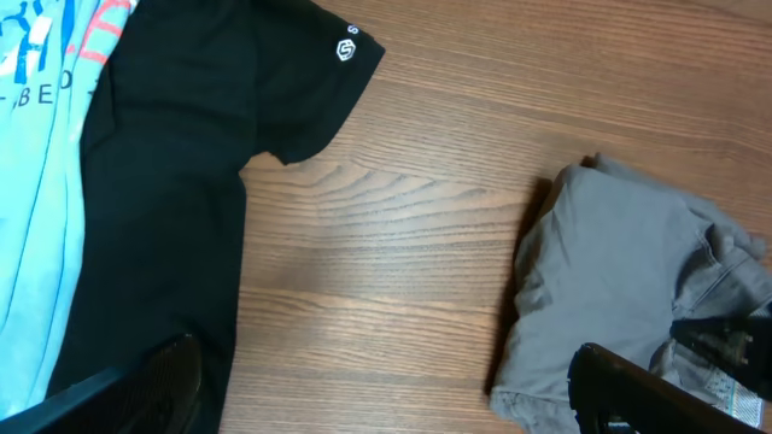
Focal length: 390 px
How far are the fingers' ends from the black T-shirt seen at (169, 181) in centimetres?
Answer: approximately 28.5cm
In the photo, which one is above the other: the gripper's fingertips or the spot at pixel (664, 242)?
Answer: the spot at pixel (664, 242)
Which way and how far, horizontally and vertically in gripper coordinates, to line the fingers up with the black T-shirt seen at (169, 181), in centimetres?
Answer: left 17.5cm / down 3.9cm
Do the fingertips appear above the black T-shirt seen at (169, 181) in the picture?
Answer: no
